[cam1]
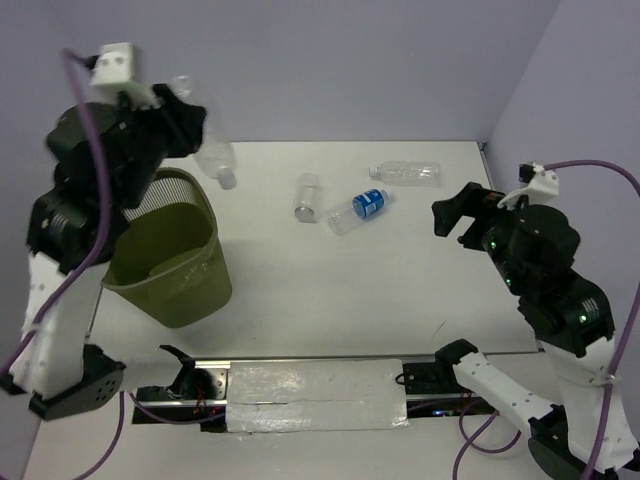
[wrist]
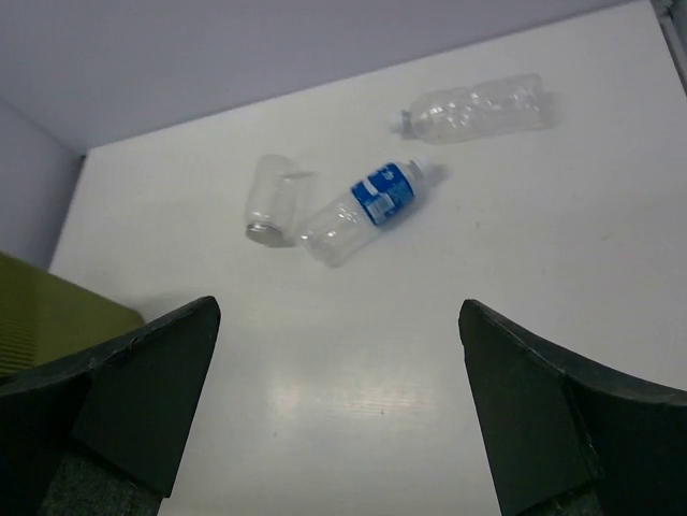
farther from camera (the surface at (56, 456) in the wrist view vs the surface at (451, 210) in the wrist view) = surface at (451, 210) in the wrist view
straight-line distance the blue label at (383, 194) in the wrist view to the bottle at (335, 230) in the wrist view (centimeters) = 11
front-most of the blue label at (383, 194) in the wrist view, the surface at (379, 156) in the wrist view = blue label at (383, 194) in the wrist view
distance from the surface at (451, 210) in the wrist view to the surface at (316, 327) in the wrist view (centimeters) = 24
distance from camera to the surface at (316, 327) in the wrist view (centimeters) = 57
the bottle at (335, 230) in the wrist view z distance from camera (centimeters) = 62
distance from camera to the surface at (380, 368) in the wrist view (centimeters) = 52
